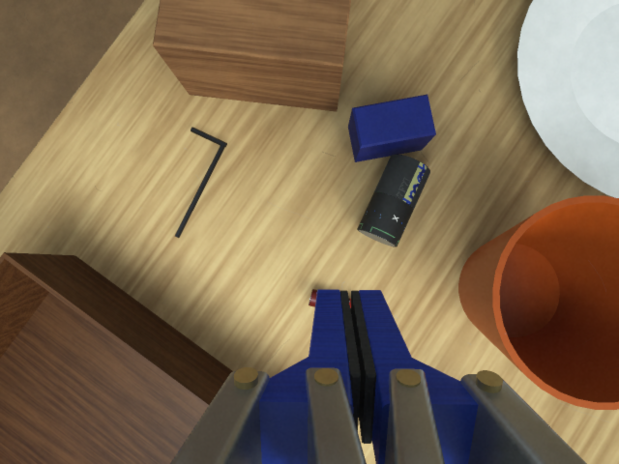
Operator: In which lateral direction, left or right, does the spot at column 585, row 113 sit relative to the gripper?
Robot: The answer is right.
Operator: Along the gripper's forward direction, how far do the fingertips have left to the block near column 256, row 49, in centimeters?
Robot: Approx. 11.9 centimeters.
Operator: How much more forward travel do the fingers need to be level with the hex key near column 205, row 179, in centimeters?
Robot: 15.1 centimeters more.
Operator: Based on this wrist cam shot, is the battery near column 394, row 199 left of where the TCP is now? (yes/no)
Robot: no
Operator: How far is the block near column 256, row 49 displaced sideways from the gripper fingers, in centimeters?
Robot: Around 4.0 centimeters to the left.
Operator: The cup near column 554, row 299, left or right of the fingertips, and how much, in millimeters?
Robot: Around 137 millimeters to the right.
